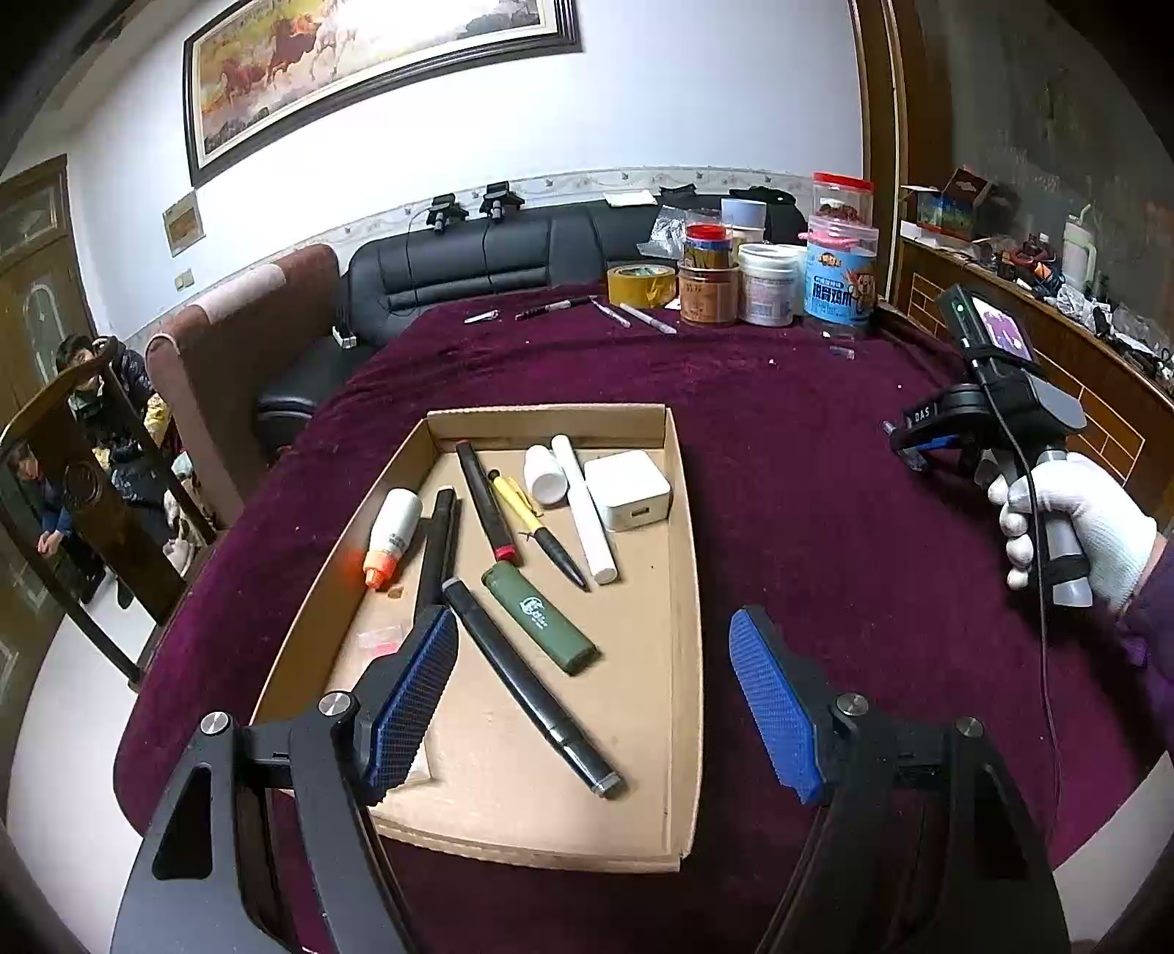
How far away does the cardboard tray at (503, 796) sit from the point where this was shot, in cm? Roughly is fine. 16 cm
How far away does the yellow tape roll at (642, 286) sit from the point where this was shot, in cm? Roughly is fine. 61 cm
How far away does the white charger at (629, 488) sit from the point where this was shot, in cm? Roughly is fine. 28 cm
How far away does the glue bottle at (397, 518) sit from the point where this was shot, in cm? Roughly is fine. 27 cm
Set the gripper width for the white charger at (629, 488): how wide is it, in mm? 48 mm
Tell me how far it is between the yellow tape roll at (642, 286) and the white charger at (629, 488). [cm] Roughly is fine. 45 cm
